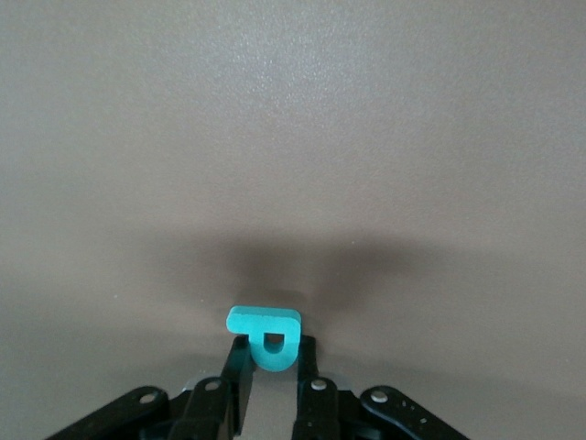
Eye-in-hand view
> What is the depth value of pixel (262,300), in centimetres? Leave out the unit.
15.4
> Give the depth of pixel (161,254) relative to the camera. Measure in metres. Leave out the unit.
0.152
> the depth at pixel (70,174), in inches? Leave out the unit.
5.8
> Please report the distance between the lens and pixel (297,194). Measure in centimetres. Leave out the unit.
14.6
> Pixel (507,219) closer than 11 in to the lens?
Yes
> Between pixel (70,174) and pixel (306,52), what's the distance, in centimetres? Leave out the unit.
10.9
